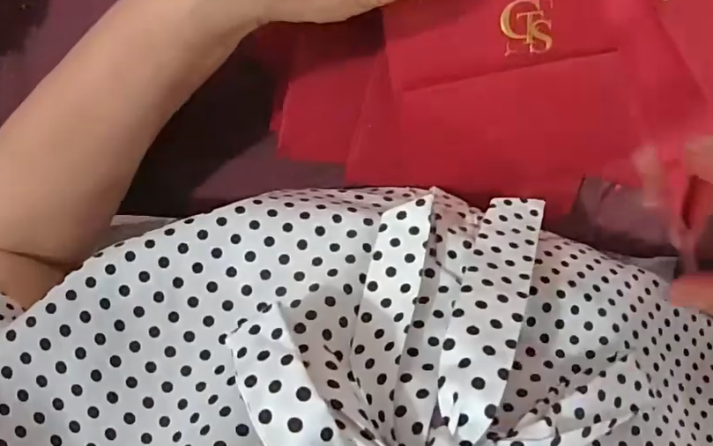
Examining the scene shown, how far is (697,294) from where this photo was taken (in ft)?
0.51

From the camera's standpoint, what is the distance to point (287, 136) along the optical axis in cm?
26.3

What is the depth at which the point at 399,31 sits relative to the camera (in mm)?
228

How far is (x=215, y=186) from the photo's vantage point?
28.0 centimetres
